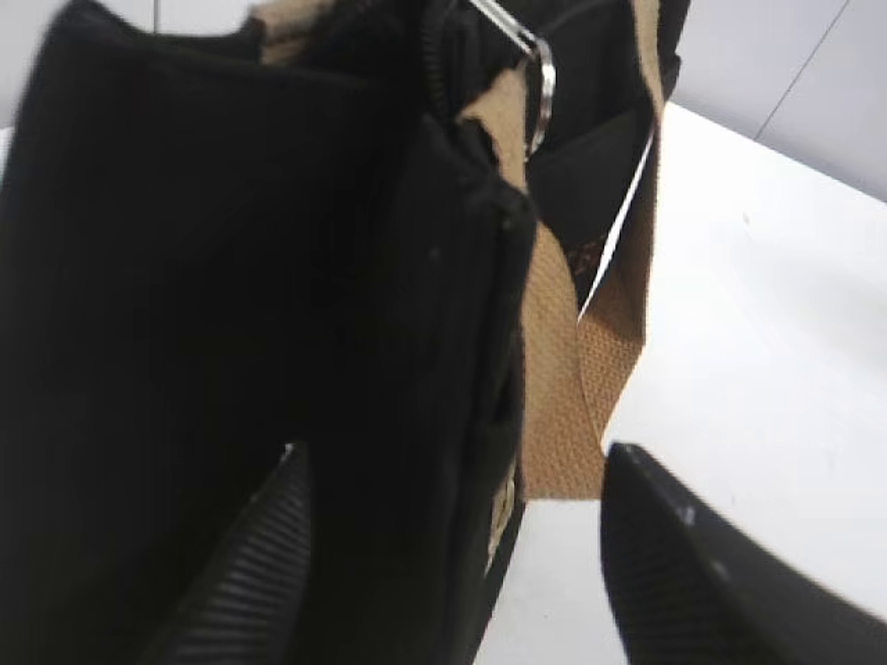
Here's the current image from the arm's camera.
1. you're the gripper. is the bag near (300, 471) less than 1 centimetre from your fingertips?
no
